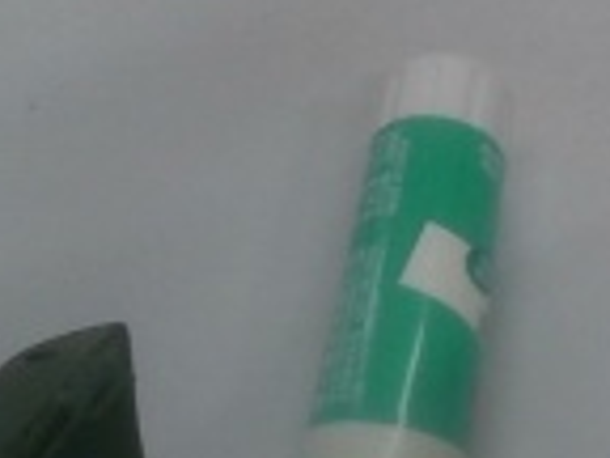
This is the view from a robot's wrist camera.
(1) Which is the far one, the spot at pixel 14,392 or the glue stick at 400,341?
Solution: The glue stick at 400,341
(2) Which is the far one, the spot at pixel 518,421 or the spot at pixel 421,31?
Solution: The spot at pixel 421,31
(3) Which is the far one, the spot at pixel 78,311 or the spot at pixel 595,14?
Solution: The spot at pixel 595,14
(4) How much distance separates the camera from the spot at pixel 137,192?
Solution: 7.1 in
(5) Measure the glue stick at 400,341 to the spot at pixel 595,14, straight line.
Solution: 4.2 in
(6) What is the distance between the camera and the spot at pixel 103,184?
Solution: 7.1 in
